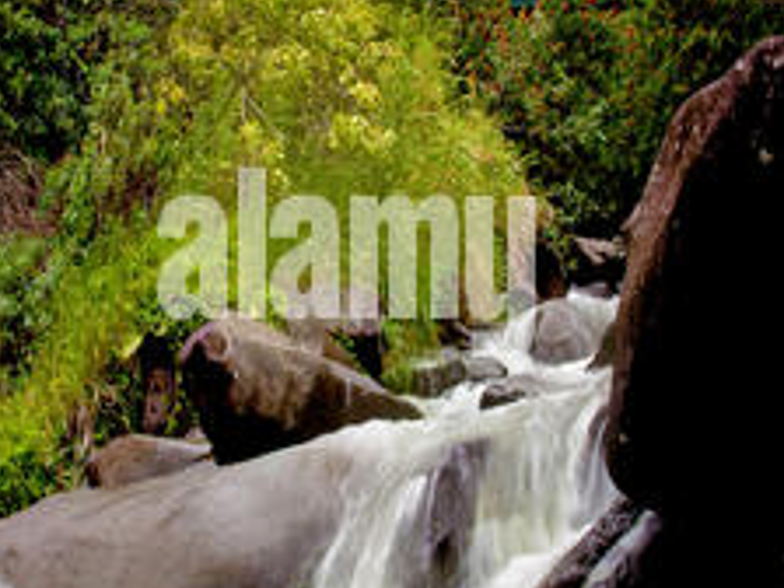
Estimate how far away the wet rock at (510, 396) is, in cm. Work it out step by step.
Edge pixels: (478, 403), (535, 388)
Physical size ≈ 36.8 cm
Size in pixels = √((535 - 478)² + (403 - 388)²) = 59 px
Focal length ≈ 1300 px
Depth = focal length · physical size / size in pixels = 1300 · 36.8 / 59 = 810.8 cm
